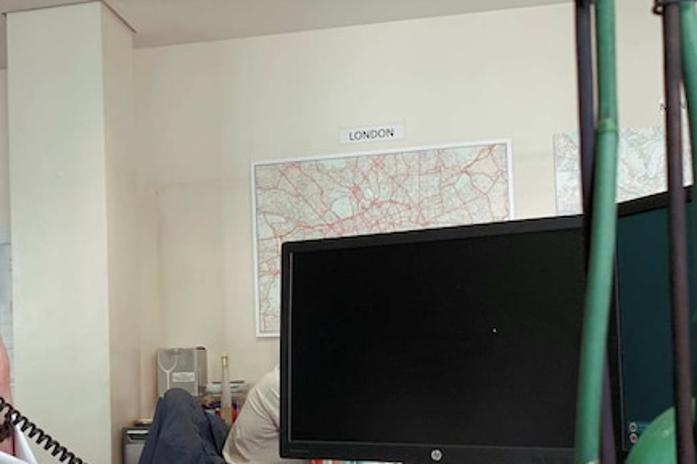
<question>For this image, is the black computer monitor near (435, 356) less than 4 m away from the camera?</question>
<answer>yes</answer>
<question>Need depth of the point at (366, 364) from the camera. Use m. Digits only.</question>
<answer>2.09</answer>
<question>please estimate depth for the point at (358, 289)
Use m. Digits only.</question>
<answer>2.10</answer>
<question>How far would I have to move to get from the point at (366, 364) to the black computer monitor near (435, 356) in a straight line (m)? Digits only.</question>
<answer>0.10</answer>
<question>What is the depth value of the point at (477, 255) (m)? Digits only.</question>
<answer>2.00</answer>
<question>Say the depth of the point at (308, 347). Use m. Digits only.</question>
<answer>2.15</answer>
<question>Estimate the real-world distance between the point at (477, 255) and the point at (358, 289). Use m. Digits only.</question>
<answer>0.18</answer>
